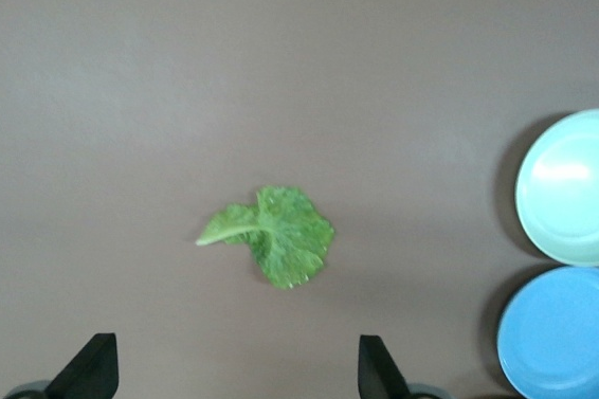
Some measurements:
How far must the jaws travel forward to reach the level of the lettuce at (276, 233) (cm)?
The lettuce at (276, 233) is 36.2 cm ahead.

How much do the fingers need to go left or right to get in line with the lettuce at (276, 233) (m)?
Should be 0.026 m right.

